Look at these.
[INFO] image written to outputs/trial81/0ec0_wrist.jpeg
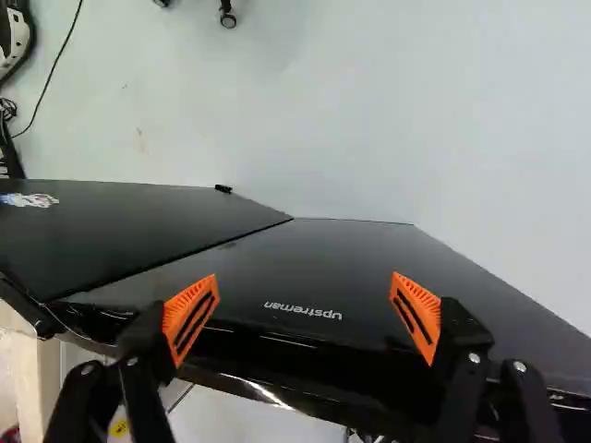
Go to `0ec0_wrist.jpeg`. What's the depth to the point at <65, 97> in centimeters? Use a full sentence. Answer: The estimated depth of the point at <65, 97> from the camera is 122 centimeters.
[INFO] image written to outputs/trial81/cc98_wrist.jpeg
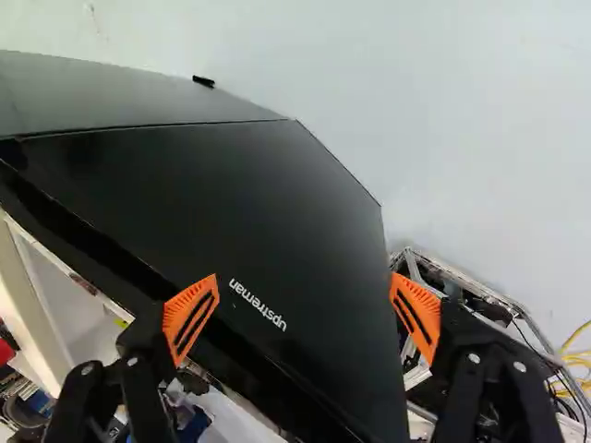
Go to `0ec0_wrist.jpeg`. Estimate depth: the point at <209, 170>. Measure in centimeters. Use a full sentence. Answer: Judging by eye, the point at <209, 170> is 103 centimeters from the camera.
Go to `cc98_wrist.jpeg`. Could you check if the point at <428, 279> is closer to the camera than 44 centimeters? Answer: no
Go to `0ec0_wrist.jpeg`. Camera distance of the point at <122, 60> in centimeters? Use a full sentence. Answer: The range from the camera to the point at <122, 60> is 108 centimeters.
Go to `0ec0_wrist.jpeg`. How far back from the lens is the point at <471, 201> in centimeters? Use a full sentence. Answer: Measured from the camera, the point at <471, 201> is 78 centimeters away.
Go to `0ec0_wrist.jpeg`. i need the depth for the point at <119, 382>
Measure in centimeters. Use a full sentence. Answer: The point at <119, 382> appears at a camera distance of 10 centimeters.
